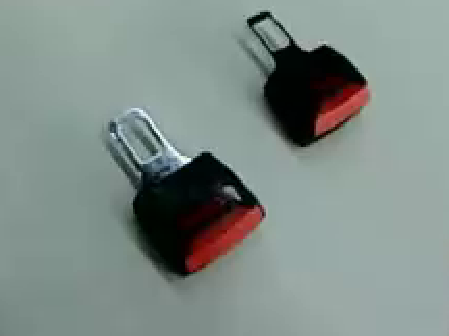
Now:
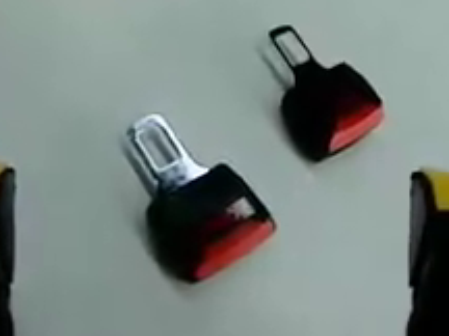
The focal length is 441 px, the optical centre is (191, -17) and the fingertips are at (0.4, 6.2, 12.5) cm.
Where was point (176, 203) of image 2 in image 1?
[161, 194]
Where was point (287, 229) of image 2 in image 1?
[276, 214]
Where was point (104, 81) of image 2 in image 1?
[84, 79]
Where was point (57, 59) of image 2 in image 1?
[36, 60]
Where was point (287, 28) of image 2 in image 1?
[266, 14]
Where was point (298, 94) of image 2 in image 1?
[280, 79]
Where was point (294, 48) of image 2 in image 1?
[273, 34]
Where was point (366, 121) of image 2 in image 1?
[351, 102]
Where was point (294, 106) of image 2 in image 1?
[276, 92]
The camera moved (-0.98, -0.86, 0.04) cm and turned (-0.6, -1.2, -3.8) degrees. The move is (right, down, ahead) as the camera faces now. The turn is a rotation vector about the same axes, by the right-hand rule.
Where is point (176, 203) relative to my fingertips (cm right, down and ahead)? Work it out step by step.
In image 1: (161, 194)
Lens distortion: too large to triangulate
Depth ~ 18.4 cm
Right of the camera ~ -0.7 cm
Down from the camera ~ 10.1 cm
From the fingertips = (right, down, depth) - fingertips = (-0.7, 10.1, 18.4) - (0.4, 6.2, 12.5) = (-1.1, 3.9, 5.9) cm
If I closed now, would that point be between the fingertips? no
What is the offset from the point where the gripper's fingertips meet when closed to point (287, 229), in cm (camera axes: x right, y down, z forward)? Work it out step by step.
In image 1: (276, 214)
Lens distortion: too large to triangulate
Depth ~ 20.3 cm
Right of the camera ~ 5.1 cm
Down from the camera ~ 13.0 cm
From the fingertips = (right, down, depth) - fingertips = (5.1, 13.0, 20.3) - (0.4, 6.2, 12.5) = (4.7, 6.8, 7.8) cm
If I closed now, would that point be between the fingertips? no
